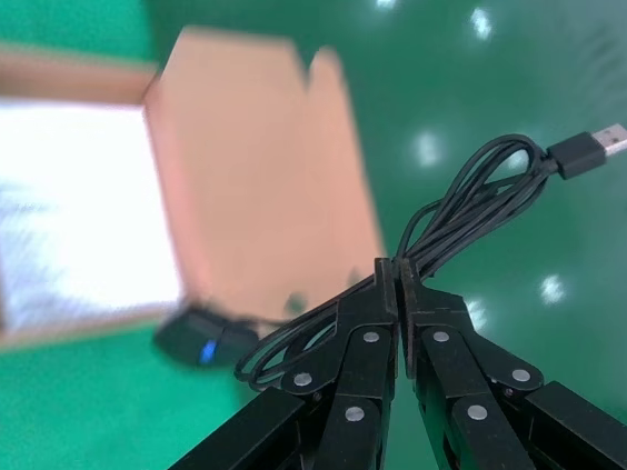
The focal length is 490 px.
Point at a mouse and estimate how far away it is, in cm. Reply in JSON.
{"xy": [203, 337], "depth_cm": 48.9}
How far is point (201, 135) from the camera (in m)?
0.514
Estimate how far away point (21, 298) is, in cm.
41.9
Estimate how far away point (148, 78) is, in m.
0.482
